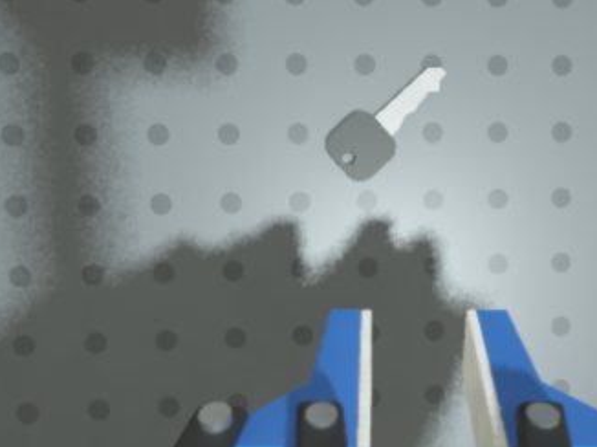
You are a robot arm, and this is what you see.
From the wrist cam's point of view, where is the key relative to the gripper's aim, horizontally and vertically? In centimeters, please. 1 cm left and 1 cm up.
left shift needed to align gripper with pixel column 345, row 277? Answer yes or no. Yes.
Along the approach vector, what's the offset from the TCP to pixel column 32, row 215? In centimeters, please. 8 cm.
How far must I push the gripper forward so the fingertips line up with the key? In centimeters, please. 9 cm.
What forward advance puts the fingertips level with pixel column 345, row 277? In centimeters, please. 8 cm.
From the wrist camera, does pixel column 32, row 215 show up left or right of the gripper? Left.
